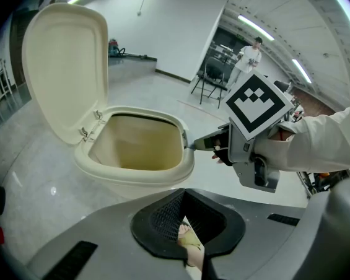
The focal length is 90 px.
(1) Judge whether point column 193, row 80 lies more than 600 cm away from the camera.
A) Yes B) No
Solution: B) No
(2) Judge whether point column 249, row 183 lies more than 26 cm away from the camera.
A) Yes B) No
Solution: B) No
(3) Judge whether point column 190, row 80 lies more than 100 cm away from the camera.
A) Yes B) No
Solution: A) Yes
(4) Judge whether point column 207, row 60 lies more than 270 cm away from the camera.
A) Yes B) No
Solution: B) No
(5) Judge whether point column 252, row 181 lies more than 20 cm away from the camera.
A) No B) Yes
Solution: A) No
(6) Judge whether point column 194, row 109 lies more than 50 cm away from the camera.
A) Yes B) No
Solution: A) Yes
